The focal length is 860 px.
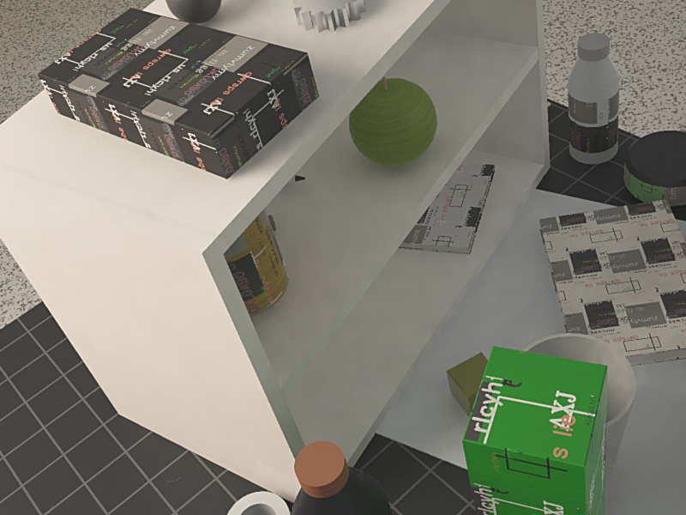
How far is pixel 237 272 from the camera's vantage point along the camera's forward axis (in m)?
0.59

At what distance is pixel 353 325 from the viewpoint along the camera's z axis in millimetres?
800

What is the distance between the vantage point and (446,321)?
0.79 metres

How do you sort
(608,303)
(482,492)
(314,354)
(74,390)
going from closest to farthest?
(482,492), (314,354), (608,303), (74,390)

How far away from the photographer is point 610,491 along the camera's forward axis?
2.128ft

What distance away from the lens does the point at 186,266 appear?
1.634ft

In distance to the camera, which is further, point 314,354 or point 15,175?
point 314,354

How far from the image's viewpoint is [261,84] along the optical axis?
521 mm

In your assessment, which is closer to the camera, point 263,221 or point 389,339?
point 263,221

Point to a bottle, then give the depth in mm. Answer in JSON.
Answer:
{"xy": [593, 101], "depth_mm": 852}

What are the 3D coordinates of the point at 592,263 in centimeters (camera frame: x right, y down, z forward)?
(22.9, 0.5, 79.1)

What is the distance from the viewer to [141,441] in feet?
2.54

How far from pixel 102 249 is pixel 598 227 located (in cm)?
48.2

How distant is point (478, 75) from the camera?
0.79m

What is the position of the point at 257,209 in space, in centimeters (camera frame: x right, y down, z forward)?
(-5.0, -2.9, 50.8)

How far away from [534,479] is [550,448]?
0.03 metres

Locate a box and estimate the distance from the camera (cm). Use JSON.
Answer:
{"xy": [182, 88], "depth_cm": 53.6}

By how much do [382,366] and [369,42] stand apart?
0.30 meters

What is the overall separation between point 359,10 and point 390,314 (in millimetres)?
293
